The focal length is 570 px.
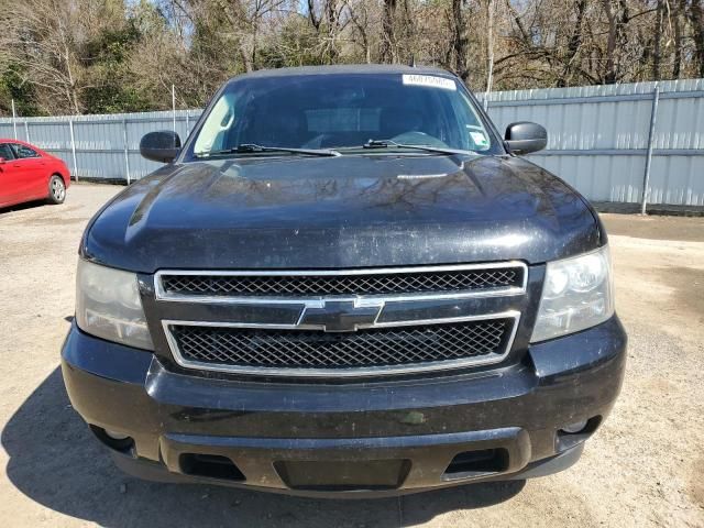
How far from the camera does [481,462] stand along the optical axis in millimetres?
1836

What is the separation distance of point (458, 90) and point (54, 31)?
2864 centimetres

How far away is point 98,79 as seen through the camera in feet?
88.4

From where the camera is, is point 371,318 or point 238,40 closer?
point 371,318

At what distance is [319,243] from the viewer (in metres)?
1.71

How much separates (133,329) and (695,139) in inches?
410

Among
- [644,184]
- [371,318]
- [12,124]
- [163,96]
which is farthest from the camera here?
[163,96]

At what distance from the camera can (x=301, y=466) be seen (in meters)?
1.76

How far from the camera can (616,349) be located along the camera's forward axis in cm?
190

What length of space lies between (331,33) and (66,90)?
1529cm

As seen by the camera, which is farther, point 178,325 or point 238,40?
point 238,40

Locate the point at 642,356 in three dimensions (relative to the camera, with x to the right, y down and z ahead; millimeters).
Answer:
(1960, 626, 3838)

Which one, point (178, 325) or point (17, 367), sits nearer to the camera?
point (178, 325)

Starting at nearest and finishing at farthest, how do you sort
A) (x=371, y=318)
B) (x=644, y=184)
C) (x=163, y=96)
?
(x=371, y=318) < (x=644, y=184) < (x=163, y=96)

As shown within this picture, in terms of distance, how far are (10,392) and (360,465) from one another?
2715 millimetres

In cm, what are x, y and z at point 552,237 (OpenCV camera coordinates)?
(64, -9, 182)

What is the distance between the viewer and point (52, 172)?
11.9m

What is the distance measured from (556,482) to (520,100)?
10.0 meters

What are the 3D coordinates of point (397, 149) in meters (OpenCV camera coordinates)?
(0.22, -0.57, 2.80)

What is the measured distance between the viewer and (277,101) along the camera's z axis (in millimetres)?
3225

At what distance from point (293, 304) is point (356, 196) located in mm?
467

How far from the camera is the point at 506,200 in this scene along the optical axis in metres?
1.94

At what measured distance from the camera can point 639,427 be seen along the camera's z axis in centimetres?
294
